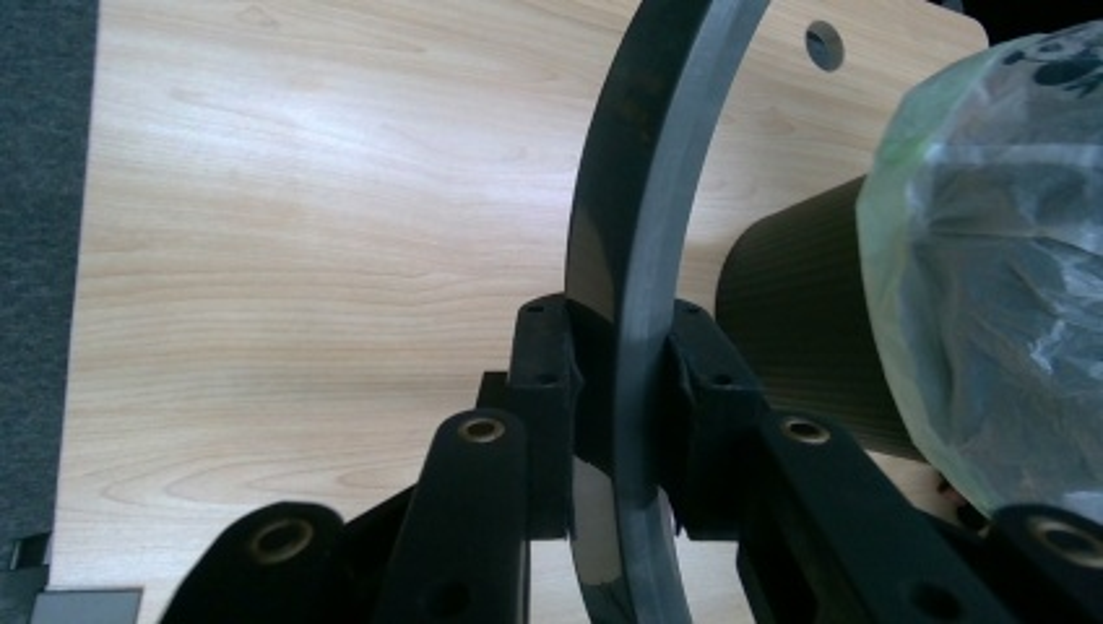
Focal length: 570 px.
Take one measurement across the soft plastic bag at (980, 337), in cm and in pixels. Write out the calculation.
True size ~ 21.6 cm
Edge pixels: (980, 55), (980, 505)
Apparent size = 505 - 55 = 450 px
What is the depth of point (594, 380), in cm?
9.0
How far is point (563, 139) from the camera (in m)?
0.418
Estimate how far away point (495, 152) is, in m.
0.397
